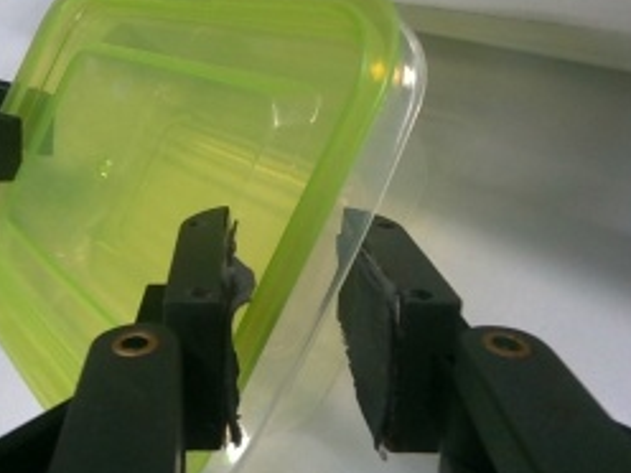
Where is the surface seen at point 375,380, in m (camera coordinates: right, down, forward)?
(0.008, 0.021, 0.084)

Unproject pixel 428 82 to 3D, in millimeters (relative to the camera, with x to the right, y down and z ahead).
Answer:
(32, -45, 164)

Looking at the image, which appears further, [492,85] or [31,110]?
[31,110]

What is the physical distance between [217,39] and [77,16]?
0.209 ft

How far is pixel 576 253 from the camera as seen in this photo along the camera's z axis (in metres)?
0.128

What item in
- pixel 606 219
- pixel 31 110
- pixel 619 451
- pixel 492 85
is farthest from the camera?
pixel 31 110

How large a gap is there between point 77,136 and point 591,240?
0.154m

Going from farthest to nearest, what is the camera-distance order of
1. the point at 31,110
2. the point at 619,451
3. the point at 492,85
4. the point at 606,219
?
the point at 31,110
the point at 492,85
the point at 606,219
the point at 619,451

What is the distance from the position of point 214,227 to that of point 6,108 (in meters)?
0.143

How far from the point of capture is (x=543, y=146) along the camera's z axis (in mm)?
141

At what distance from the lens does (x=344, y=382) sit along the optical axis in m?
0.141

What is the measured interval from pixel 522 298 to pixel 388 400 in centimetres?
6.3

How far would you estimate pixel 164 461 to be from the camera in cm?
5.1

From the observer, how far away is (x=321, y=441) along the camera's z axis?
0.453ft

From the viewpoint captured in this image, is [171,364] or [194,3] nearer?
[171,364]

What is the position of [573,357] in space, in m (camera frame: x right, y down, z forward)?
(0.052, 0.024, 0.120)

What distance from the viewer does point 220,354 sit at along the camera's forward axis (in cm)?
7.5

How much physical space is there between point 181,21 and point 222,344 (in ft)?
0.399

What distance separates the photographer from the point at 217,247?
8.7cm

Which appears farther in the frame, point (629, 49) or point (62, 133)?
point (62, 133)

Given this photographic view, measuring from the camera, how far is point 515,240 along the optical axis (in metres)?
0.135

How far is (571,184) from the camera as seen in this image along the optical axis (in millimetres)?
134
